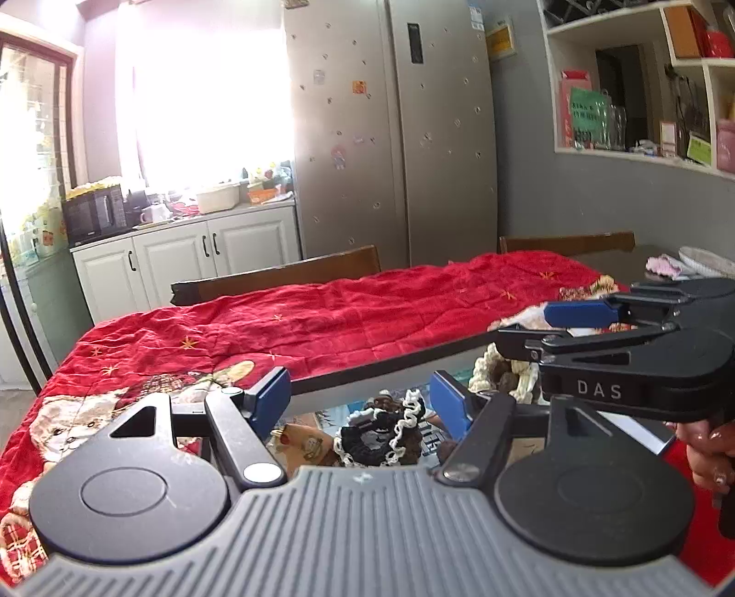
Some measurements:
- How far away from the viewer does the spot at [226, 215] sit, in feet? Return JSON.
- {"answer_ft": 5.3}
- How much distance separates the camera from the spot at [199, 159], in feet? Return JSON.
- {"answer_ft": 6.2}
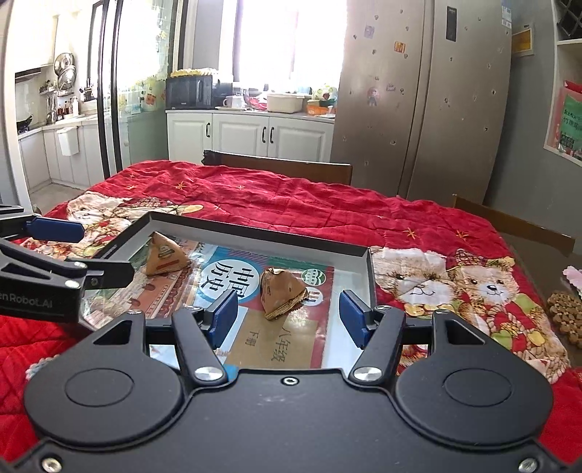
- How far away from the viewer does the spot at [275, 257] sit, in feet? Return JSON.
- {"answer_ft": 1.2}
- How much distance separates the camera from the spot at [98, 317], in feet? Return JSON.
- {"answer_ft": 0.7}
